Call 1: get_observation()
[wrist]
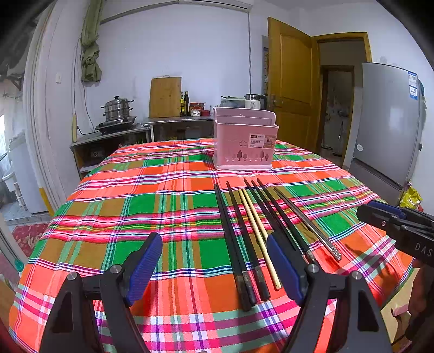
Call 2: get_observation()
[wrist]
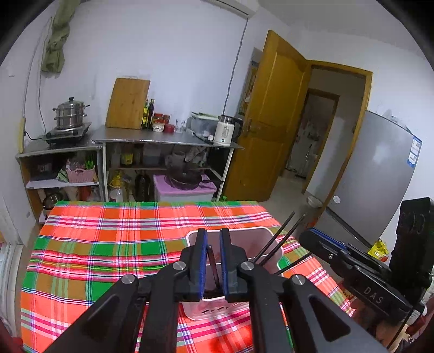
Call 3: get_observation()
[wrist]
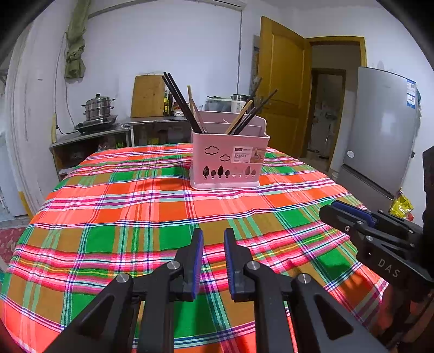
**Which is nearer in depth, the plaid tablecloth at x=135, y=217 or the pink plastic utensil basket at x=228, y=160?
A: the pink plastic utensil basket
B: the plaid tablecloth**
B

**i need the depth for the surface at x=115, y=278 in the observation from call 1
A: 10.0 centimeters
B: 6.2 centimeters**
B

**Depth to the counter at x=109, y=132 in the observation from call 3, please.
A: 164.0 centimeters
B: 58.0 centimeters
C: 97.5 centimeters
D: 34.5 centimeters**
C

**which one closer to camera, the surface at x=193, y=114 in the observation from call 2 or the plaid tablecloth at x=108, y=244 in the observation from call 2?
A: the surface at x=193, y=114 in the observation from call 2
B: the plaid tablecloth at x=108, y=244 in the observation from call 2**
B

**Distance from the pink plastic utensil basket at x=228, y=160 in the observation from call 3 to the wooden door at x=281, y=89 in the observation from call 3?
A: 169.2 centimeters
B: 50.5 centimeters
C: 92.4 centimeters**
A

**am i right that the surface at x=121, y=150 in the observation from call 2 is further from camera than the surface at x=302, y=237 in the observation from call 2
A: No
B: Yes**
B

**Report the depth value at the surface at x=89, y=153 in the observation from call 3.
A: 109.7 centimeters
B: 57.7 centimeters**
A

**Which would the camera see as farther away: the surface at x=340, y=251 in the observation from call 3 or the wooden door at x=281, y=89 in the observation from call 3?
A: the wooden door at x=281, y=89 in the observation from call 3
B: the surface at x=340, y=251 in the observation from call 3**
A

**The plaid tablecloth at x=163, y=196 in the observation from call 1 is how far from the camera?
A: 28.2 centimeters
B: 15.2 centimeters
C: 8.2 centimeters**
A

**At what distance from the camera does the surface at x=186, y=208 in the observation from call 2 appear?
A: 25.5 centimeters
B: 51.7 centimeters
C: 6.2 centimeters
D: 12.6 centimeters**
B

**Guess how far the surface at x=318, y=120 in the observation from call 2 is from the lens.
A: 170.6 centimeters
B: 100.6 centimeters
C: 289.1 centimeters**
C

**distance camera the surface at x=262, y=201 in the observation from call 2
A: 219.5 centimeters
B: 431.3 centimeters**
A

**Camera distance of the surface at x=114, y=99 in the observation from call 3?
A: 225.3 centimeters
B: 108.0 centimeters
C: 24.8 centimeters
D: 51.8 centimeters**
B

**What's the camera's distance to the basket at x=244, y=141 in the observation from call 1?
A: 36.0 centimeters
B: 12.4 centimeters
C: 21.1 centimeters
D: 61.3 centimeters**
A

